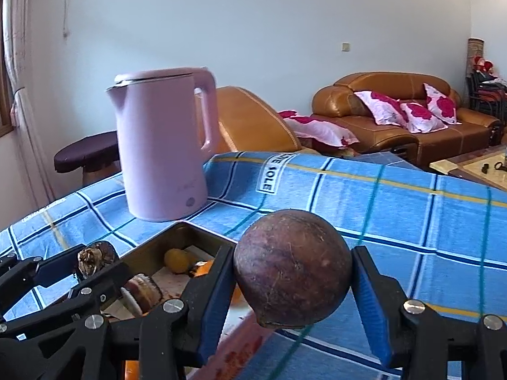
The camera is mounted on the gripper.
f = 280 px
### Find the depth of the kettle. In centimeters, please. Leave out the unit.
35.0

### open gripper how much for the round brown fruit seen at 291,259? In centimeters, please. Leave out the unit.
4.4

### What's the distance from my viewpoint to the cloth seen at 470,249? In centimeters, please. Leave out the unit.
27.2

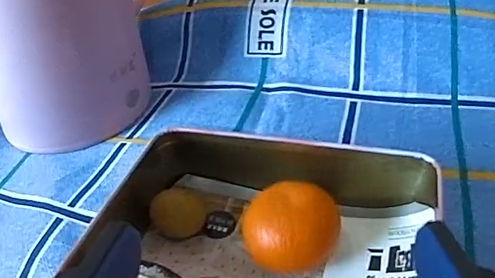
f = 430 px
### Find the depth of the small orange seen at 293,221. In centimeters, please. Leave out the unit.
18.3

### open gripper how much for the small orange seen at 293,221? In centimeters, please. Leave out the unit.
4.5

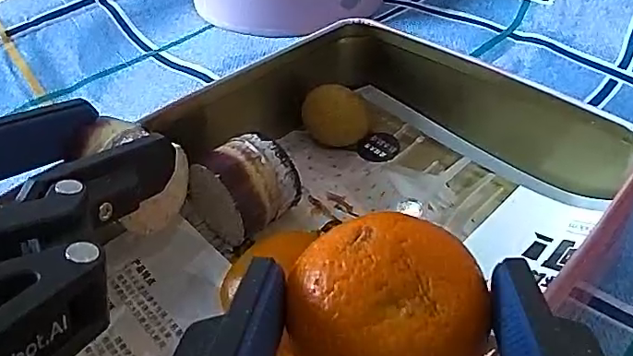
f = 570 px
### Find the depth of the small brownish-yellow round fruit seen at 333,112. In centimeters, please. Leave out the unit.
24.1

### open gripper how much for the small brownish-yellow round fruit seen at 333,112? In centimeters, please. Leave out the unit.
2.8

